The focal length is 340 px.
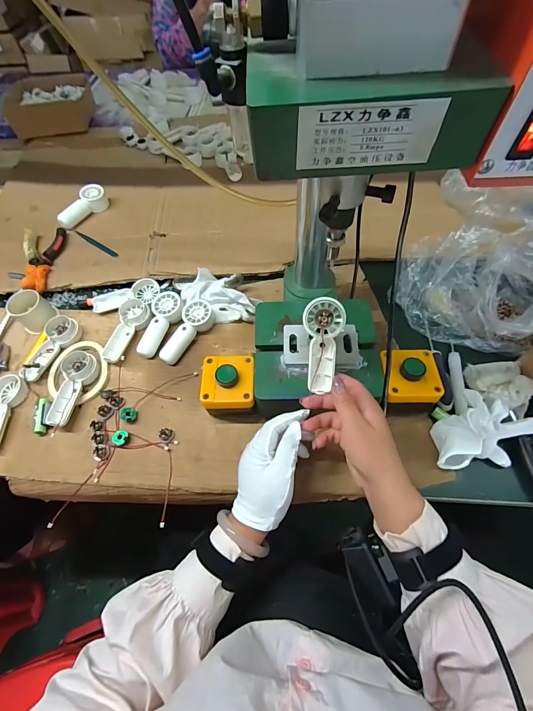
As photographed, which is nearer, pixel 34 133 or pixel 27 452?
pixel 27 452

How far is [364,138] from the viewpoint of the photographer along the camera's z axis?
0.169 meters

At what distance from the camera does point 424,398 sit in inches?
16.25

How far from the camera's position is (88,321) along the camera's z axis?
1.830 feet

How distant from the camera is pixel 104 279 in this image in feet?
1.950

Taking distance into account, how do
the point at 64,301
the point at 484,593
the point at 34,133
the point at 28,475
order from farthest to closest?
the point at 34,133 > the point at 64,301 > the point at 28,475 > the point at 484,593

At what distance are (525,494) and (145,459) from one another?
469 mm

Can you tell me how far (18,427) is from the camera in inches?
18.68

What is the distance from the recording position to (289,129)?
0.164 meters

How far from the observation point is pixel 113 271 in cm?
60.4

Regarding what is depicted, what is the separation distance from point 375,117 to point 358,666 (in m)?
0.442

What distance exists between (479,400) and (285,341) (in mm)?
244

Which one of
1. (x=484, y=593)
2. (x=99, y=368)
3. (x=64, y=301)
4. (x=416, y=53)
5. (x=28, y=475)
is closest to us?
(x=416, y=53)

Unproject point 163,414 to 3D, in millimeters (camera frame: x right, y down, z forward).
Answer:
(-145, 83, 476)

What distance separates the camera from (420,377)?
41.8 centimetres

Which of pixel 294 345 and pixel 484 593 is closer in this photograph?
pixel 484 593

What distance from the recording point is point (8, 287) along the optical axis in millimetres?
591

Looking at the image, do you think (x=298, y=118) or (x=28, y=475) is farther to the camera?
(x=28, y=475)

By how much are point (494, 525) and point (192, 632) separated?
1088mm

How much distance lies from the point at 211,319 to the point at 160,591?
0.360 m

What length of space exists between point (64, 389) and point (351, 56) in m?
0.498

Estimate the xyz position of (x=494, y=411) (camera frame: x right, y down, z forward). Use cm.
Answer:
(27.5, 6.8, 40.7)

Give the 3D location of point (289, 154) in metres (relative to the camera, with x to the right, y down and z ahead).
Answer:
(0.012, -0.104, 0.175)
